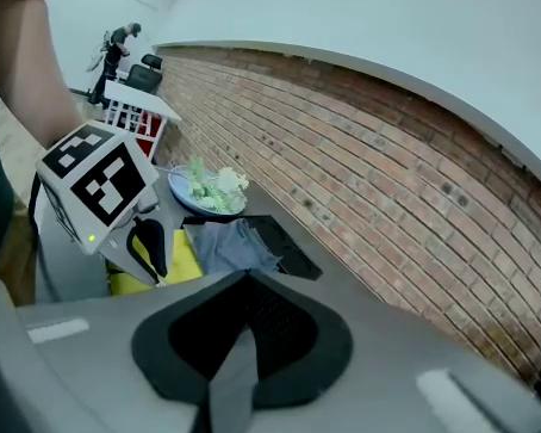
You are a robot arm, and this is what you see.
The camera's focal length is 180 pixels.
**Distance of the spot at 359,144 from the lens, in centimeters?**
approx. 65 centimeters

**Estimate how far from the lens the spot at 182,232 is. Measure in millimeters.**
approx. 318 millimeters

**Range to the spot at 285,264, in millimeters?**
approx. 378 millimeters

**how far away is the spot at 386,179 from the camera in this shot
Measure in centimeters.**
approx. 61 centimeters

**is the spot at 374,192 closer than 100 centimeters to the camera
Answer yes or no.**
yes

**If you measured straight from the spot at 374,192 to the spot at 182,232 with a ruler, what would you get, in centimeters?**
approx. 66 centimeters

